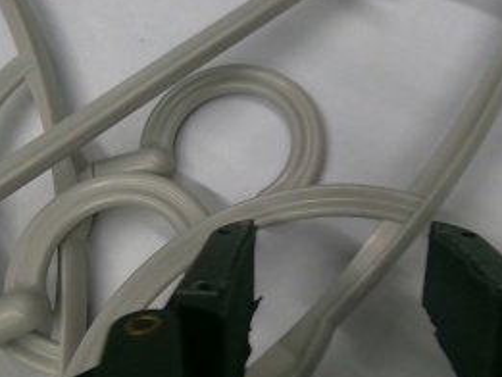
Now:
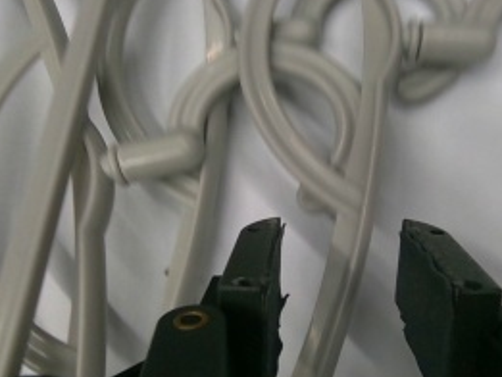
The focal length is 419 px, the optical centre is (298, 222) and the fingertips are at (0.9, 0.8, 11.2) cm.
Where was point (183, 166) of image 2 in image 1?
[24, 328]
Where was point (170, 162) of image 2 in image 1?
[7, 326]
